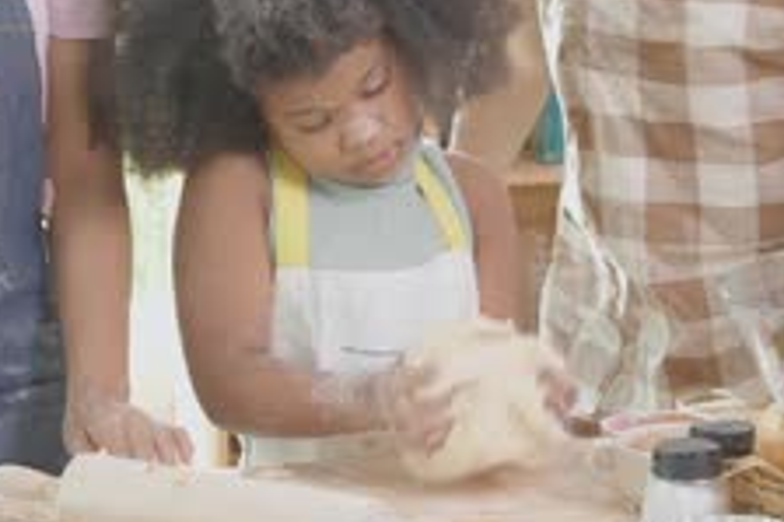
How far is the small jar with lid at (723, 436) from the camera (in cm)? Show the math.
Endpoints: (688, 435), (756, 435)
Real size ≈ 4.9 cm
Size in the image = 756 - 688 = 68 px
Focal length ≈ 2630 px
Depth = focal length · real size / size in the image = 2630 · 4.9 / 68 = 189.5 cm
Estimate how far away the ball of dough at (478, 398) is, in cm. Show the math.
Endpoints: (408, 363), (562, 364)
Real size ≈ 11.7 cm
Size in the image = √((562 - 408)² + (364 - 363)²) = 154 px
Depth = focal length · real size / size in the image = 2630 · 11.7 / 154 = 199.8 cm
